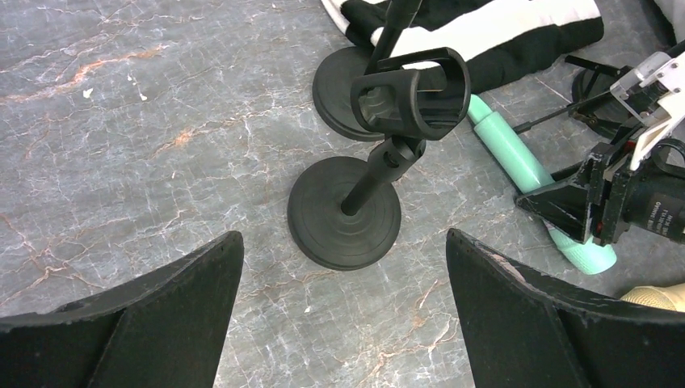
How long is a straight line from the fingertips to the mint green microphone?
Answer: 0.326 m
